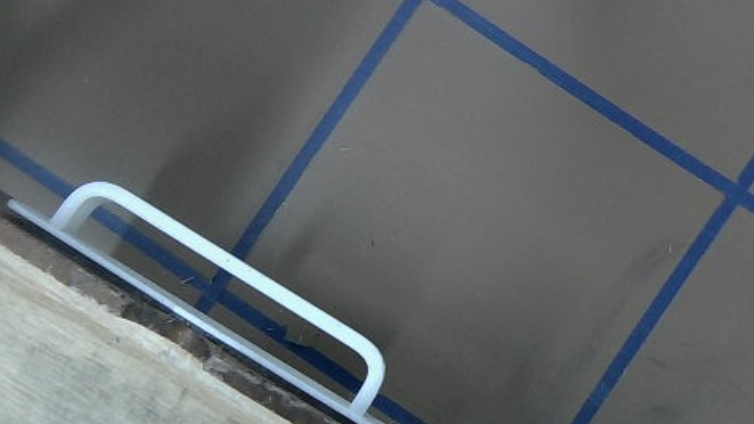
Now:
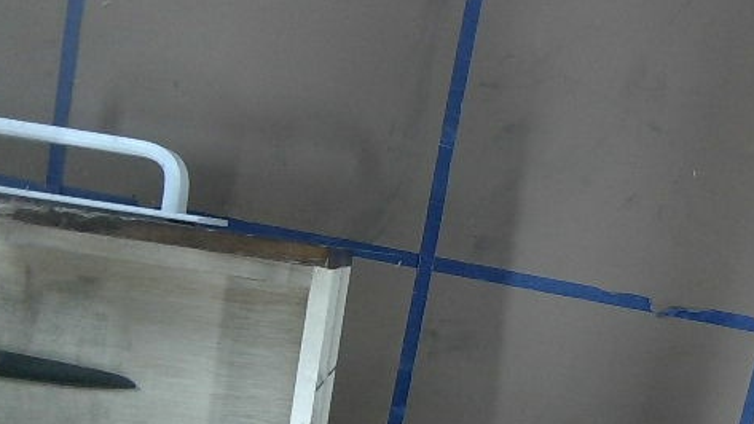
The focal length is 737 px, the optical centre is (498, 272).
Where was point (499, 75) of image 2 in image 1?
[671, 357]
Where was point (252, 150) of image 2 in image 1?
[414, 330]
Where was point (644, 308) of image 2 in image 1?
out of view
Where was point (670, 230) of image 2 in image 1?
out of view
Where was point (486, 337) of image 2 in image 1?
out of view
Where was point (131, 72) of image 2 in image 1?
[338, 216]
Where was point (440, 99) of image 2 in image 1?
[607, 356]
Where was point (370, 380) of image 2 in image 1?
out of view
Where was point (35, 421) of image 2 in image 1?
out of view
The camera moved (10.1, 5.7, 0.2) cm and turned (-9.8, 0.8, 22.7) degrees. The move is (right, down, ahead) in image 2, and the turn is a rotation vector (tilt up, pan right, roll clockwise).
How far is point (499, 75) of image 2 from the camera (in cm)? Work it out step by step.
Same point in image 1: (671, 357)
Lens distortion: small
Corrected for the turn = (671, 357) rotated by (9.8, -0.8, -22.7) degrees = (656, 162)
Parallax in x = 656 - 499 = 157 px
Pixels from centre = 656 - 498 = 158 px
Depth = (focal length · move right - pixels from centre · move ahead) / parallax = (737 · 10.1 - 158 · 0.2) / 157 = (7443.7 - 31.6) / 157 = 7412.1 / 157 = 47.2 cm
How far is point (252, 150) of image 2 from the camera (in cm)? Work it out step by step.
Same point in image 1: (414, 330)
Lens distortion: small
Corrected for the turn = (414, 330) rotated by (9.8, -0.8, -22.7) degrees = (408, 237)
Parallax in x = 408 - 252 = 156 px
Pixels from centre = 408 - 498 = -90 px
Depth = (focal length · move right - pixels from centre · move ahead) / parallax = (737 · 10.1 - (-90) · 0.2) / 156 = (7443.7 - (-18)) / 156 = 7461.7 / 156 = 47.8 cm
